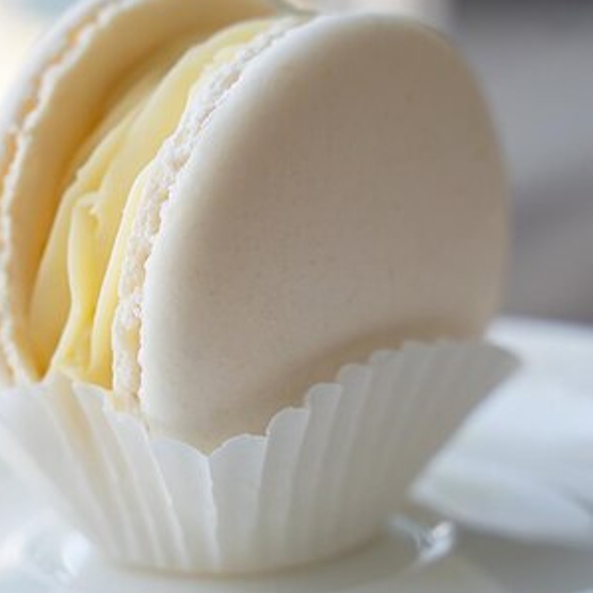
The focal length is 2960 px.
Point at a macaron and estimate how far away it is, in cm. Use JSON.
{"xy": [229, 203], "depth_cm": 25.0}
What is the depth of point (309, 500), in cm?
26.1
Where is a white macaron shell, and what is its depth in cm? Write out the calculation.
Pixel: (319, 223)
Edge pixels: (156, 430), (454, 52)
Apparent size = √((454 - 156)² + (430 - 52)²) = 481 px
Physical size ≈ 4.2 cm
Depth = focal length × physical size / apparent size = 2960 × 4.2 / 481 = 25.8 cm
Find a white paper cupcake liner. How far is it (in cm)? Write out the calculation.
Pixel: (245, 476)
Edge pixels: (22, 476), (516, 365)
Apparent size = √((516 - 22)² + (476 - 365)²) = 506 px
Physical size ≈ 4.5 cm
Depth = focal length × physical size / apparent size = 2960 × 4.5 / 506 = 26.3 cm
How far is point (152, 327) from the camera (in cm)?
25.1
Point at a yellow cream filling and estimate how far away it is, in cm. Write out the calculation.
Pixel: (112, 205)
Edge pixels: (40, 373), (231, 26)
Apparent size = √((231 - 40)² + (373 - 26)²) = 396 px
Physical size ≈ 3.5 cm
Depth = focal length × physical size / apparent size = 2960 × 3.5 / 396 = 26.2 cm
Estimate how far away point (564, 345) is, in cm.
31.3
